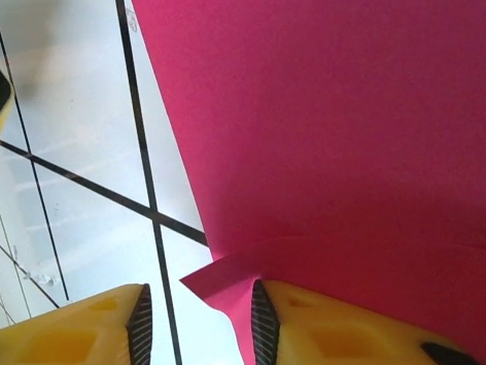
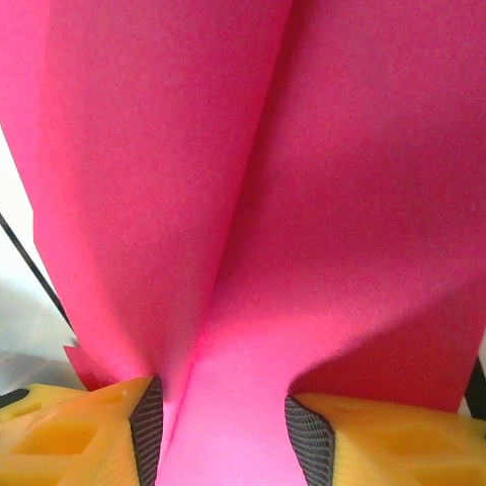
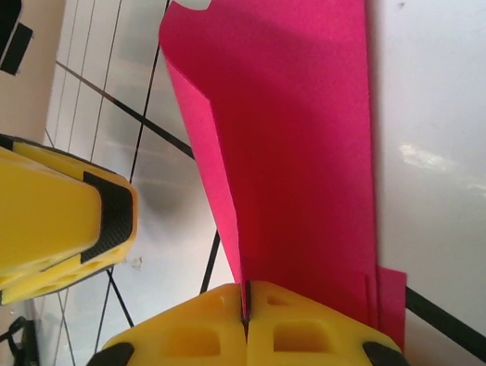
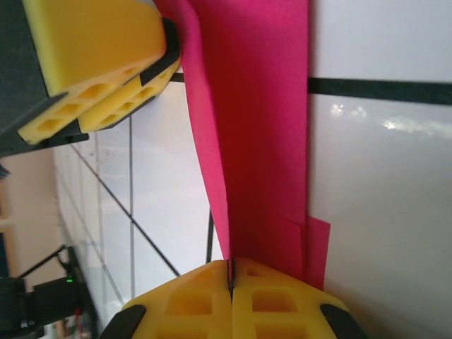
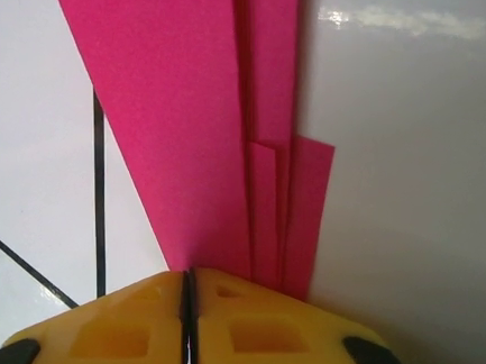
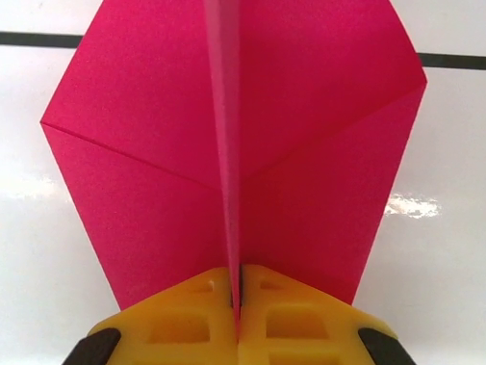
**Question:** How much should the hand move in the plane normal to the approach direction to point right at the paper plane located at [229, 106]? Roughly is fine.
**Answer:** 0cm left, 4cm up

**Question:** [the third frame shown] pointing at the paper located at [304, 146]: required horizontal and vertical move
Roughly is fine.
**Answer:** 1cm right, 3cm up

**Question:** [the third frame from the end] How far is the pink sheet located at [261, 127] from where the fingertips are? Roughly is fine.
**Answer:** 5cm

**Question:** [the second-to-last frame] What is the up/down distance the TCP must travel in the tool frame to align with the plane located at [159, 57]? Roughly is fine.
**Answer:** 5cm up

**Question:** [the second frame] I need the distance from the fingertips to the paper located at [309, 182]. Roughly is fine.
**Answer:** 5cm

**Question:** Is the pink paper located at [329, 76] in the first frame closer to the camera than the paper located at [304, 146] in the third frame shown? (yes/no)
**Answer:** yes

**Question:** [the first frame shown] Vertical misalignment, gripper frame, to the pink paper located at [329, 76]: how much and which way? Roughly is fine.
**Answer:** 5cm up

